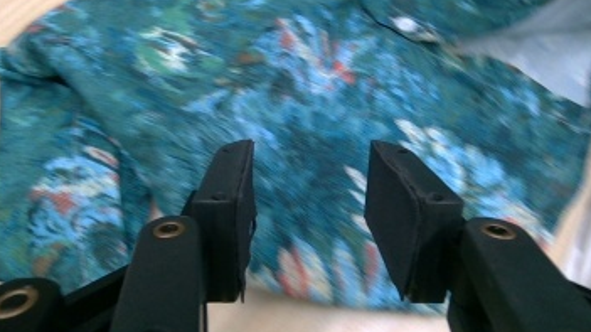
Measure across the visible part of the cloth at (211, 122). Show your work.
True span ≈ 33.5 cm
Opposite edges: (1, 111), (587, 143)
Span in the image = √((587 − 1)² + (143 − 111)²) = 587 px
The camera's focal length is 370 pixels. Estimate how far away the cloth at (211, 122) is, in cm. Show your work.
Distance from the camera = focal length × true span / span in the image = 370 × 33.5 / 587 = 21.1 cm
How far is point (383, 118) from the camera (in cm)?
21.2
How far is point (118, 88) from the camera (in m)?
0.206
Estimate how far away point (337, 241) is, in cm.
17.9
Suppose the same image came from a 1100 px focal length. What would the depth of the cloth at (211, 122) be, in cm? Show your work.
Distance from the camera = focal length × true span / span in the image = 1100 × 33.5 / 587 = 62.8 cm
